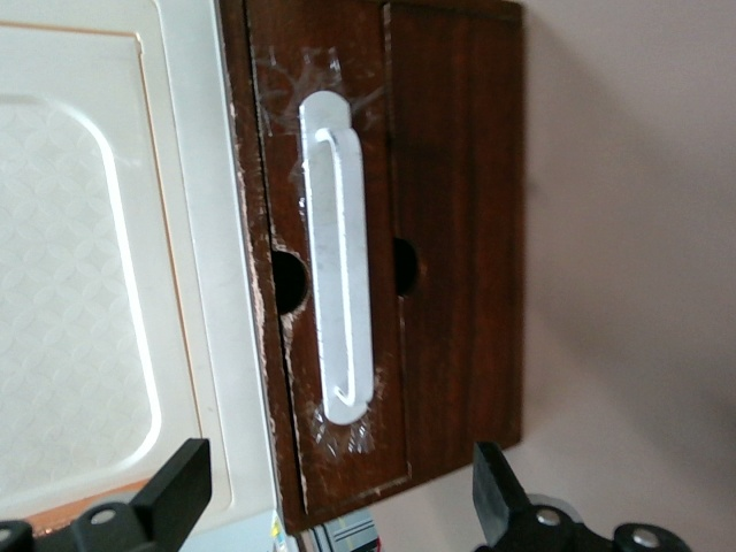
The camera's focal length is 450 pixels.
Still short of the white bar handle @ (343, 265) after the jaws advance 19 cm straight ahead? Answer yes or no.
No

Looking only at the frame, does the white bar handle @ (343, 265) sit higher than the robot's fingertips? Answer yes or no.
Yes.

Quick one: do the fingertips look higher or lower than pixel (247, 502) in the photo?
Higher.

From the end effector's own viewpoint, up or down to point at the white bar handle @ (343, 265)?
Up.

